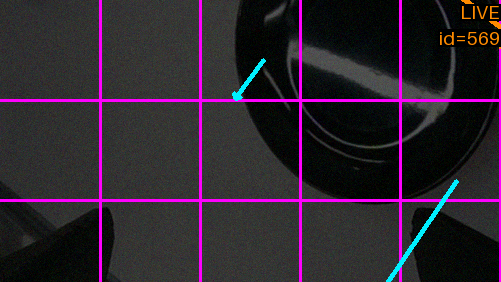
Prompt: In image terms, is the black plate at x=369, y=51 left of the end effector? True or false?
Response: False.

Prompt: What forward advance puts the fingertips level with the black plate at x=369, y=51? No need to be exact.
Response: The approach-axis offset between the TCP and the black plate at x=369, y=51 is 12 cm.

